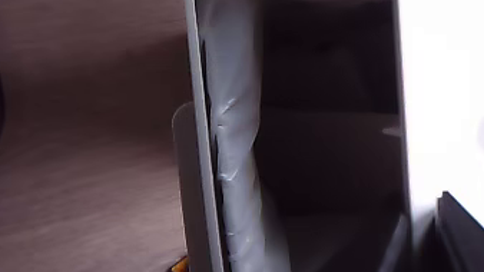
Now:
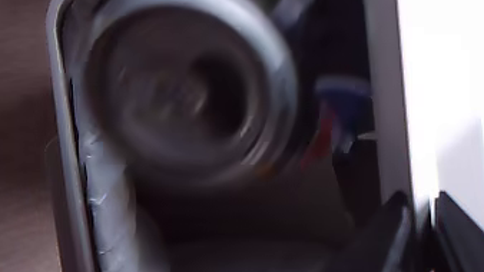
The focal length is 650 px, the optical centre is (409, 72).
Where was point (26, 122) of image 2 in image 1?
[126, 76]
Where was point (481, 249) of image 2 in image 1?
on the gripper
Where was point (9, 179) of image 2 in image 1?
[108, 132]
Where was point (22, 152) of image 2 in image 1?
[121, 105]
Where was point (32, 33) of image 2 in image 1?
out of view
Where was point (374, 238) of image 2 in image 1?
on the gripper
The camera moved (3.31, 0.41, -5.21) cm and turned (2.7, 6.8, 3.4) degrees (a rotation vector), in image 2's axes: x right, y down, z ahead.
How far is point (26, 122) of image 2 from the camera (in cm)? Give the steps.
In image 1: (126, 76)
Lens distortion: small
With the camera's turn undone = (126, 76) rotated by (-2.7, -6.8, -3.4) degrees = (30, 128)
Parallax in y = 128 − 122 = 6 px, too small to triangulate
Estimated depth ≈ 86.1 cm
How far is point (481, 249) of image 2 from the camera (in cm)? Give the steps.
In image 1: it moves with the camera, so can't triangulate
Estimated depth ≈ 10.3 cm
